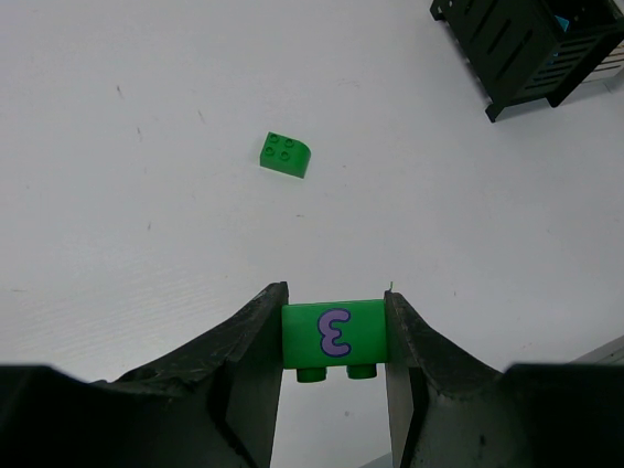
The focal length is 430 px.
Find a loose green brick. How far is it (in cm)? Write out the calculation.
Pixel: (284, 153)
Endpoints: (263, 148), (308, 162)
Apparent size = sqrt((308 - 263)^2 + (162 - 148)^2) = 47 px
Real size: about 4.8 cm
Distance from the camera = focal length * real size / apparent size = 430 * 4.8 / 47 = 43.9 cm
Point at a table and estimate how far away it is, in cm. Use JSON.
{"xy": [133, 258], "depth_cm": 39.3}
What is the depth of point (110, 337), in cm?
36.8
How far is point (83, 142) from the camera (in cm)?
42.0
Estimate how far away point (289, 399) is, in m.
0.061
